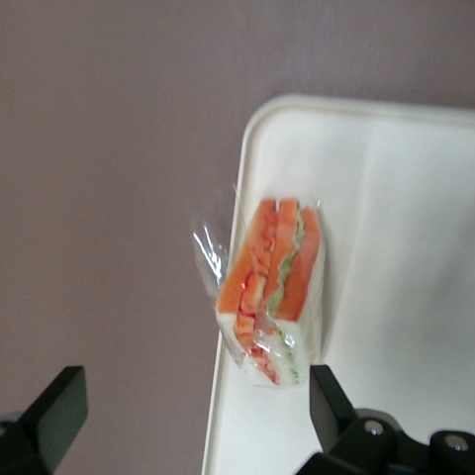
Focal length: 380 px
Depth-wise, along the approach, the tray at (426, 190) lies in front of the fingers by 10 centimetres.
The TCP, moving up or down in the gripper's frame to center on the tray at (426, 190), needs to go 7 centimetres up.
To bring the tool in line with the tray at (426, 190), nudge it right.
